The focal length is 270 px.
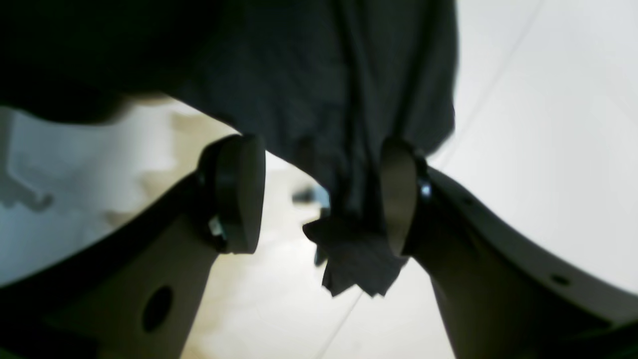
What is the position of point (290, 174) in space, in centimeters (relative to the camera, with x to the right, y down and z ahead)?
(-2.4, -0.4, 22.0)

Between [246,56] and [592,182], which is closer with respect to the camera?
[246,56]

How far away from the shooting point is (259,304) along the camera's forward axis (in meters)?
0.251

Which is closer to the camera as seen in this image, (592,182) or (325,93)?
(325,93)

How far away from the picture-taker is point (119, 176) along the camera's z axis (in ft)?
0.634

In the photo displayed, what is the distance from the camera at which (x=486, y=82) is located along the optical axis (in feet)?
0.762

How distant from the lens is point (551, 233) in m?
0.317

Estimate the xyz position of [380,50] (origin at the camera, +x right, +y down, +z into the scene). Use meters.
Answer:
(0.045, -0.095, 0.201)

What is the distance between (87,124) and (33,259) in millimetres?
109

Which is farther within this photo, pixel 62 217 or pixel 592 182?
pixel 592 182

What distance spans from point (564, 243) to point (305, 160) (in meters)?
0.342

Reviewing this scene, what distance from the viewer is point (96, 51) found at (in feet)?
0.547

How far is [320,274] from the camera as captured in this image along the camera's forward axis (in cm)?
25.6

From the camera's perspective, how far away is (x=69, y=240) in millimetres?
196

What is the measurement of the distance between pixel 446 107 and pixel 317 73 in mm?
113

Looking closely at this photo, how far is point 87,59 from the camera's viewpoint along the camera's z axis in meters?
0.168

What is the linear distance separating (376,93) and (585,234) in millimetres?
338

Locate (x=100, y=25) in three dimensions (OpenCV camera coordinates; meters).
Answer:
(-0.132, -0.093, 0.163)

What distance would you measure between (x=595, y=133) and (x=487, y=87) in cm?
15.1

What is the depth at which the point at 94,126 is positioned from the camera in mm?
181

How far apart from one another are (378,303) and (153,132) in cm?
25.9
